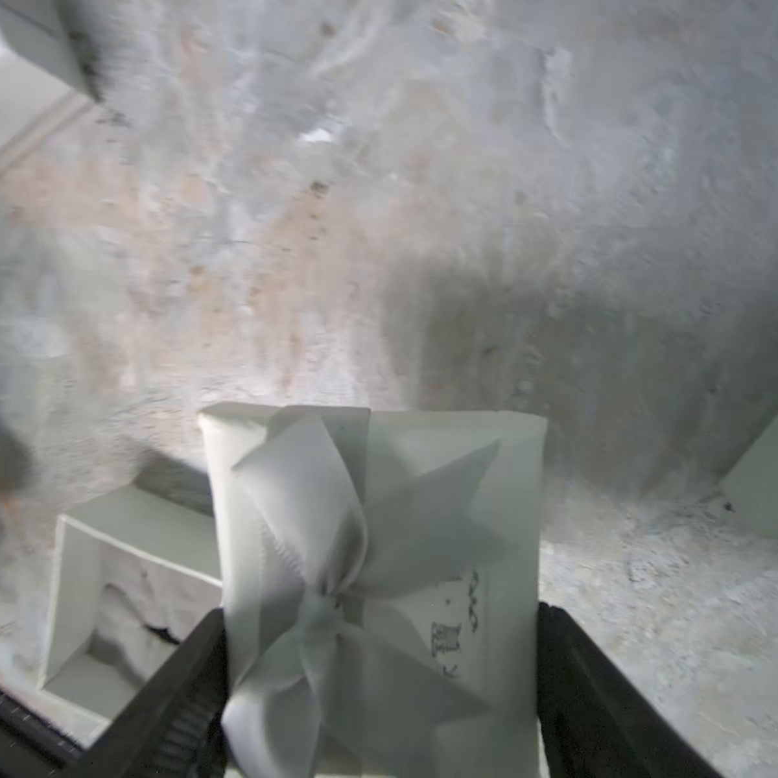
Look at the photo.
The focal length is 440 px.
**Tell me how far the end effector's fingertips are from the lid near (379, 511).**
3.7 cm

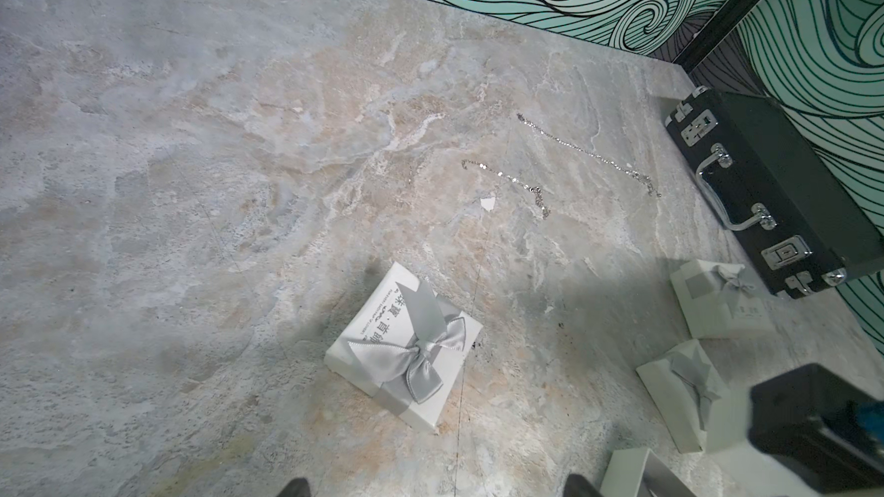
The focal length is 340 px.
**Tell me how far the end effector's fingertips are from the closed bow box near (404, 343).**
11.3 cm

